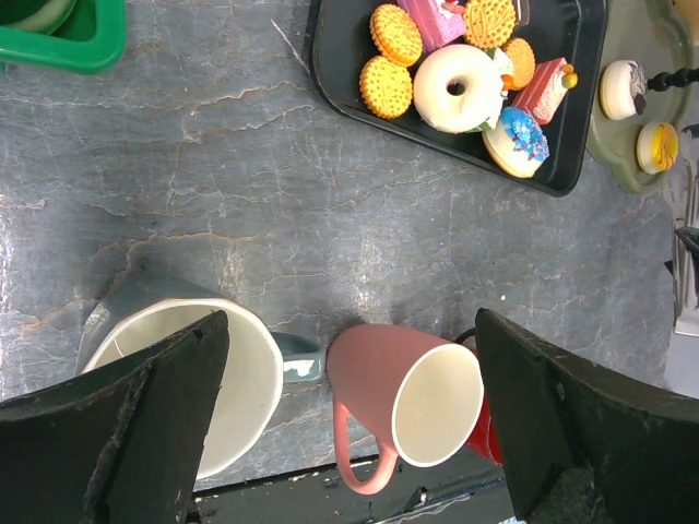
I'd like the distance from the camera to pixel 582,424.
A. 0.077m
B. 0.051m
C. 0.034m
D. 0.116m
A
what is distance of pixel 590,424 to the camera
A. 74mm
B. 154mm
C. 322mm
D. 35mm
A
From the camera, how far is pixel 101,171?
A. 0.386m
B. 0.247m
B
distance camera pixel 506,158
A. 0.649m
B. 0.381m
B
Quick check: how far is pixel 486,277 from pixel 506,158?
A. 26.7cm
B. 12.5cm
B
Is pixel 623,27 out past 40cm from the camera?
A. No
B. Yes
B
